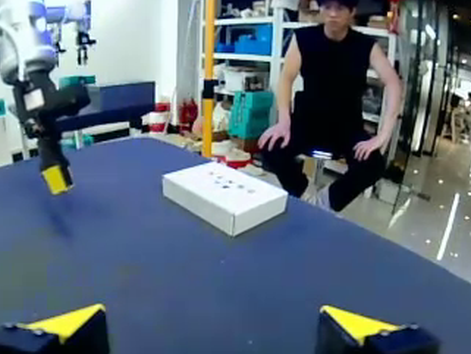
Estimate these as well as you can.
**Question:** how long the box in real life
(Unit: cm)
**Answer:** About 22.4 centimetres.

